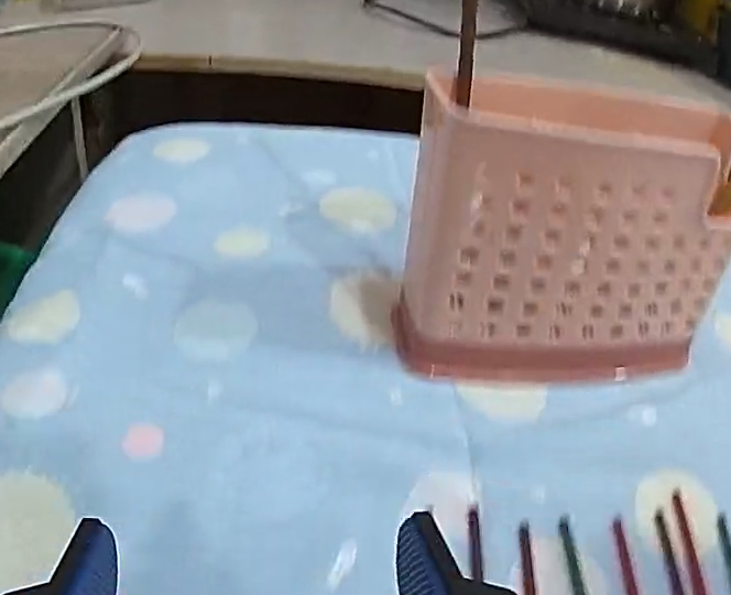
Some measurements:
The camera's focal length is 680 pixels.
**I need to know if the surface at (x=85, y=0) is closer than 50 cm to the camera. Write 1 for yes and 0 for no.**
0

**Compare the depth of the surface at (x=622, y=361) and the surface at (x=255, y=84); which is closer to the camera?**
surface at (x=622, y=361)

**Tell me how far into the scene the surface at (x=396, y=36) sits, measured from the camera. Use cm.**
70.5

